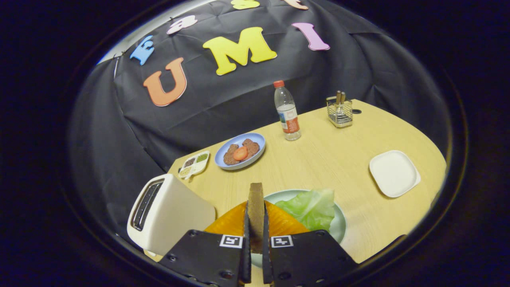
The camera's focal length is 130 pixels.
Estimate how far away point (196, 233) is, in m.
0.060
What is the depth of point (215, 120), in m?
0.707
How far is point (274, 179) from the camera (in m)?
0.330
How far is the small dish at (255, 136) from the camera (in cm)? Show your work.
Real span ≈ 21.1 cm
Opposite edges: (217, 165), (264, 137)
Apparent span = √((264 − 217)² + (165 − 137)²) = 55 px
Distance from the camera = focal length × real span / apparent span = 130 × 21.1 / 55 = 49.9 cm
